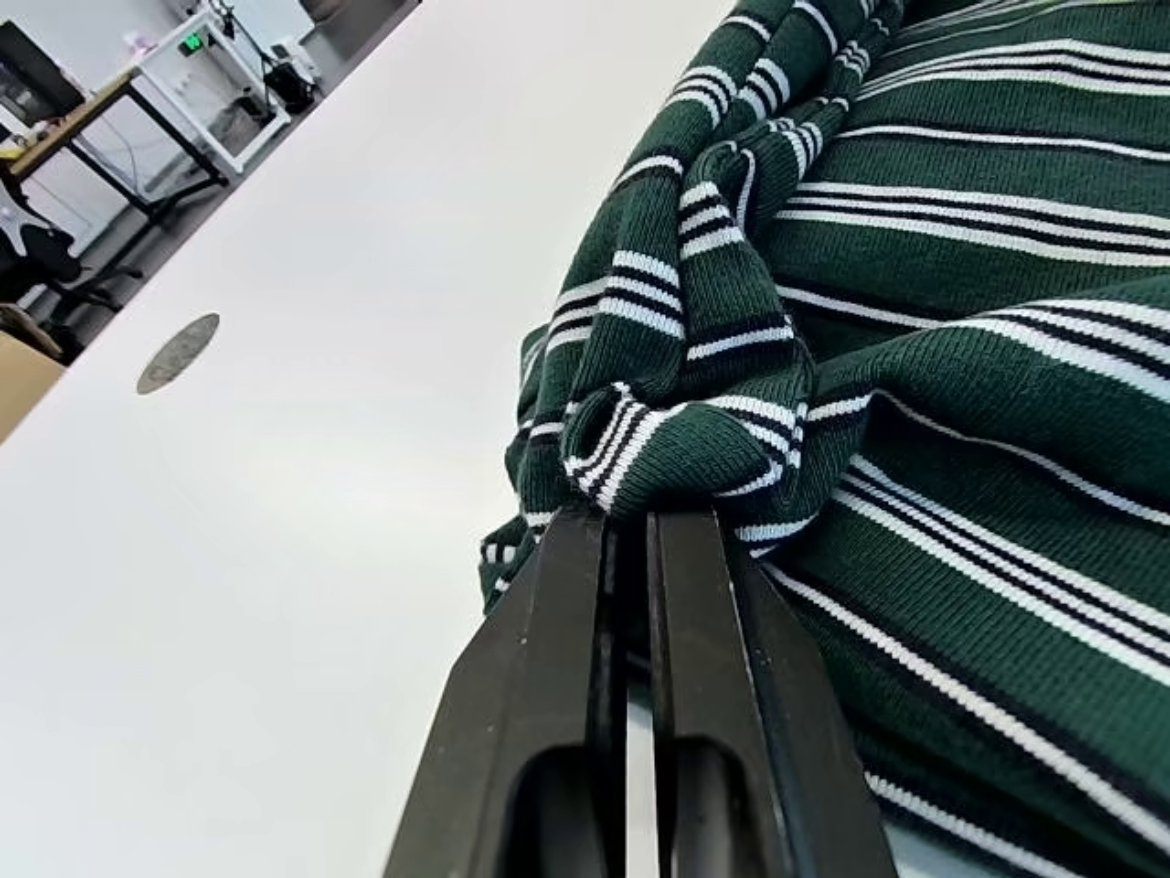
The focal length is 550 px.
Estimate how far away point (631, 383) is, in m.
0.10
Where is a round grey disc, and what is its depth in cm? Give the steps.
Position in the image: (180, 352)
Endpoints: (138, 393), (216, 315)
Size in the image = √((216 − 138)² + (393 − 315)²) = 110 px
Physical size ≈ 5.9 cm
Distance = focal length × physical size ÷ size in the image = 550 × 5.9 ÷ 110 = 29.5 cm
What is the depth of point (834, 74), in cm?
15.8
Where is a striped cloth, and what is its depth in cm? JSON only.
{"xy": [863, 306], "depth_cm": 11.9}
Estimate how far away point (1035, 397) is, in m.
0.08
